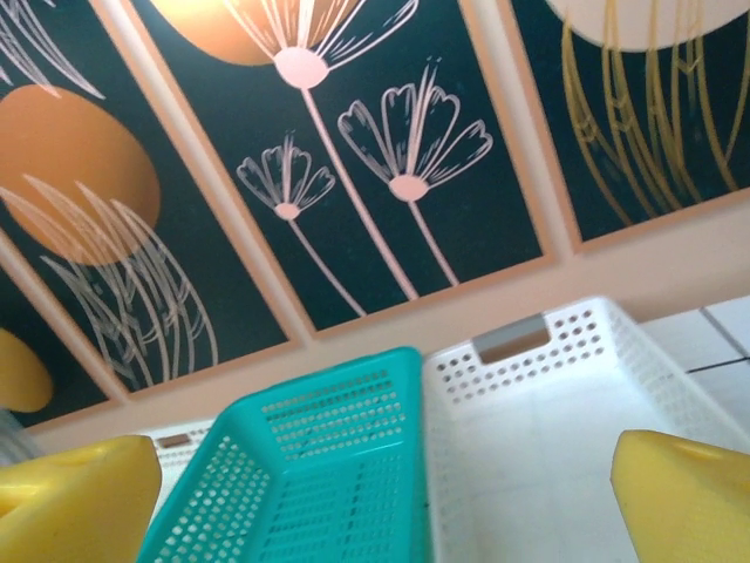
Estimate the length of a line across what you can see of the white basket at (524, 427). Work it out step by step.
Actual size ≈ 21.8 cm
Edges: (426, 439), (738, 424)
Size in pixels = √((738 - 426)² + (439 - 424)²) = 312 px
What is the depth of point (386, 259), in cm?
56.9
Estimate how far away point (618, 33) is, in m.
0.433
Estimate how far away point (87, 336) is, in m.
0.695
